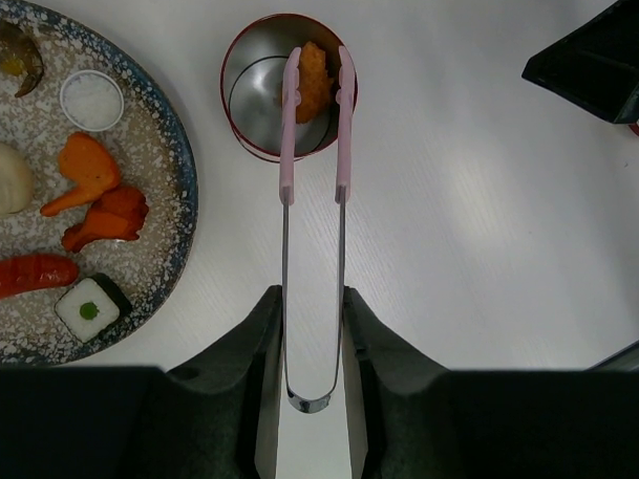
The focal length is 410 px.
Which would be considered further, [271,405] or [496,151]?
[496,151]

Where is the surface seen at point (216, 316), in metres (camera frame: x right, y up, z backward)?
(-0.091, -0.068, -0.362)

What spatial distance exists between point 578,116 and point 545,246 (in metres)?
0.127

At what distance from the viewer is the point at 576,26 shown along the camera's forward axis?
14.56 inches

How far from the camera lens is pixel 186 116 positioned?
1.093 ft

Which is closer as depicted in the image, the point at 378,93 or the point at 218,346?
the point at 218,346

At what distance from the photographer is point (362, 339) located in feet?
0.319

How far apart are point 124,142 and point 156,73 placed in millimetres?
60

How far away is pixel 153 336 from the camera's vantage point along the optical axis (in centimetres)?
35.7

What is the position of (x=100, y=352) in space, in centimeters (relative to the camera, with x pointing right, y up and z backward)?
(-19.0, -9.8, -35.2)

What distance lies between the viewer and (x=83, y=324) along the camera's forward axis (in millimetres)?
314

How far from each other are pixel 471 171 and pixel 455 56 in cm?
10.2

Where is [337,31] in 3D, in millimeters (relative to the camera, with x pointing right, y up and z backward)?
(15, 173, -340)

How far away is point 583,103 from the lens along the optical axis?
0.220m

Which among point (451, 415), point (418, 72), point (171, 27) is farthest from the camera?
point (418, 72)

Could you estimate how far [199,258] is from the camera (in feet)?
1.157

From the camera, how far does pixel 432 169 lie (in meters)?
0.371

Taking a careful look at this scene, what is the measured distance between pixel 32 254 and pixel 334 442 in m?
0.319

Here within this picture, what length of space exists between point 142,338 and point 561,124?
1.416 ft

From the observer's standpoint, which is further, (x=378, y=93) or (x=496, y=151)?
(x=496, y=151)

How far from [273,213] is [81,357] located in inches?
7.71

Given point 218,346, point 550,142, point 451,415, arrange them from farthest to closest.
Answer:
point 550,142 → point 218,346 → point 451,415

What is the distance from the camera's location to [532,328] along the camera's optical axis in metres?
0.413
